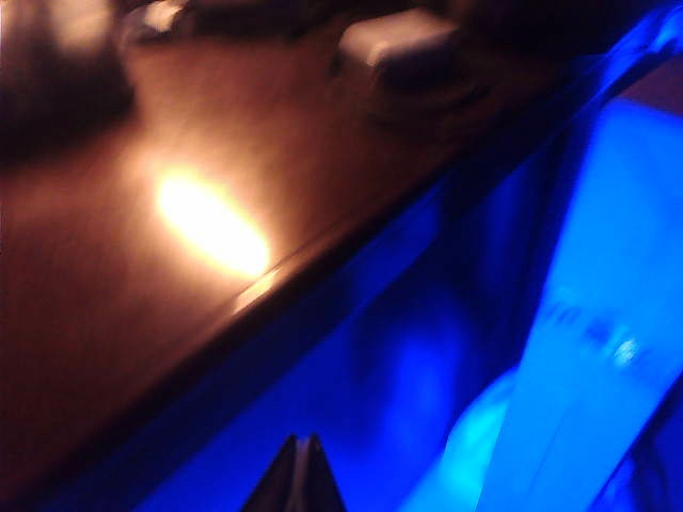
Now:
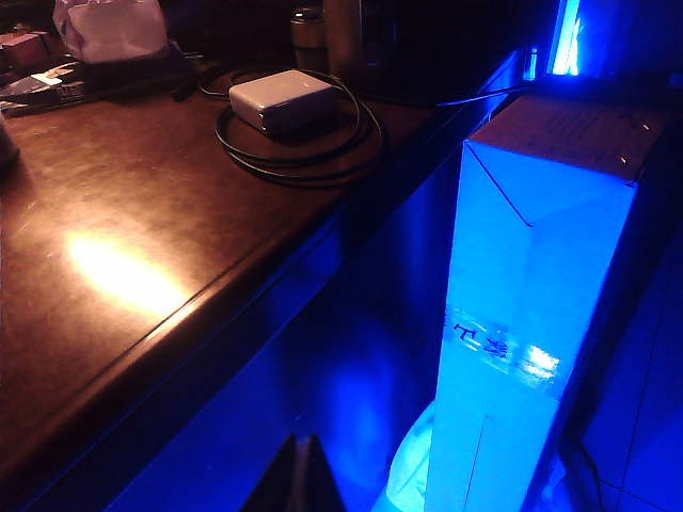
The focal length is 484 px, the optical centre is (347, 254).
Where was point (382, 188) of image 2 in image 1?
[496, 152]
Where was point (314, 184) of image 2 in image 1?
[426, 142]
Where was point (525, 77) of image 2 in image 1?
[652, 47]
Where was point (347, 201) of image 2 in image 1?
[461, 163]
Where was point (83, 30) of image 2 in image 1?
out of view
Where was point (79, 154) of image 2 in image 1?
[190, 96]
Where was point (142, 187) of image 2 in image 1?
[252, 133]
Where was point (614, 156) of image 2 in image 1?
out of view
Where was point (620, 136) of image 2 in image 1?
out of view
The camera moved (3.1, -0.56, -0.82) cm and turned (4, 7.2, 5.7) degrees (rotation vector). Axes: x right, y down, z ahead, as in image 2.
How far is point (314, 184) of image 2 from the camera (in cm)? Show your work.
In image 1: (426, 142)
Lens distortion: small
Corrected for the turn = (426, 142) rotated by (-4, -7.2, -5.7) degrees = (354, 174)
Disparity in x = 354 − 314 = 40 px
Pixels from centre = 354 − 347 = 7 px
Depth = (focal length × move right − pixels from centre × move ahead) ÷ disparity = (484 × 3.1 − 7 × (-0.82)) ÷ 40 = (1500.4 − (-5.74)) ÷ 40 = 1506.14 ÷ 40 = 37.7 cm
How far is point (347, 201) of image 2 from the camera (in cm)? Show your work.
In image 1: (461, 163)
Lens distortion: small
Corrected for the turn = (461, 163) rotated by (-4, -7.2, -5.7) degrees = (390, 192)
Disparity in x = 390 − 347 = 43 px
Pixels from centre = 390 − 347 = 43 px
Depth = (focal length × move right − pixels from centre × move ahead) ÷ disparity = (484 × 3.1 − 43 × (-0.82)) ÷ 43 = (1500.4 − (-35.26)) ÷ 43 = 1535.66 ÷ 43 = 35.7 cm
